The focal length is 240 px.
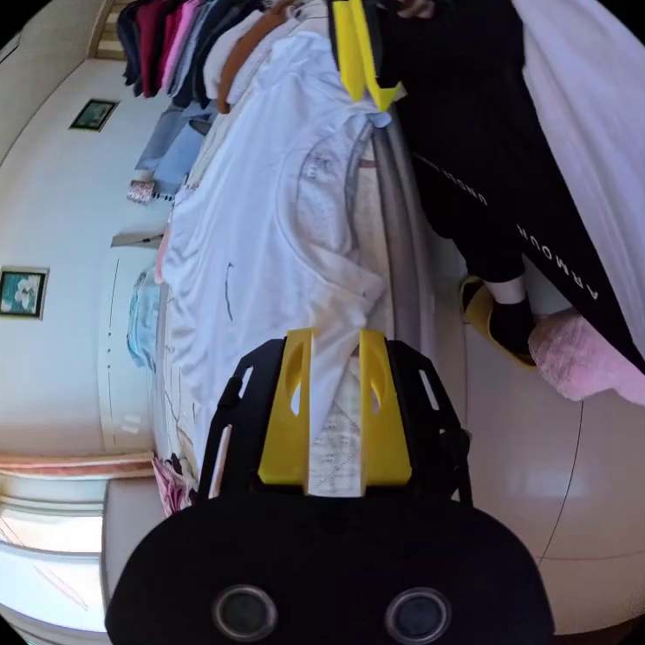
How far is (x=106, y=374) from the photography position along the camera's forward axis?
1.89m

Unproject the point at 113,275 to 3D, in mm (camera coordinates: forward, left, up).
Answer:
(2025, 2250, 539)

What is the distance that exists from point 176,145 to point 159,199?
2.789ft

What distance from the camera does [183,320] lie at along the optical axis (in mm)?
615

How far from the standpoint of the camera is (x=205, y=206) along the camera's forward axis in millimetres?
516

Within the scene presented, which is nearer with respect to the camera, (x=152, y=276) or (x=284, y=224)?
(x=284, y=224)

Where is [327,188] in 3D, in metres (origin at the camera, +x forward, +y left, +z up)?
(0.244, -0.005, 0.146)

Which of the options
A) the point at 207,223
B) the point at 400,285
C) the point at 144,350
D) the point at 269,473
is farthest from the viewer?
the point at 144,350

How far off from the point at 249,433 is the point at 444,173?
368 mm

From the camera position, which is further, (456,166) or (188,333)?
(188,333)

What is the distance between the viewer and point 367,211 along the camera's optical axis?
24.9 centimetres

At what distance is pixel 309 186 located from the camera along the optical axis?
249 millimetres

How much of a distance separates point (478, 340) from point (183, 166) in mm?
3021

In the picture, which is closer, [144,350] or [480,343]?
[480,343]

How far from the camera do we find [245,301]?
0.28 metres

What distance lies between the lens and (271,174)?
0.28 m

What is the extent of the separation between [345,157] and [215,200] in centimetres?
30.7

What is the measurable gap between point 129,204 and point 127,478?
2.96 m

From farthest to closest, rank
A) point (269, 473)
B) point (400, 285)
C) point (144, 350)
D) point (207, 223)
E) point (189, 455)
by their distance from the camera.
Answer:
point (144, 350), point (189, 455), point (207, 223), point (400, 285), point (269, 473)

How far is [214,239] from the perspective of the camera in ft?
1.29

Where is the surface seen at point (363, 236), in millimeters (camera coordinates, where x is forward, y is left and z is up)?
(243, -42, 90)

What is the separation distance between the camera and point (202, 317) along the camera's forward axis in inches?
15.75

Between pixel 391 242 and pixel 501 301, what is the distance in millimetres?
404
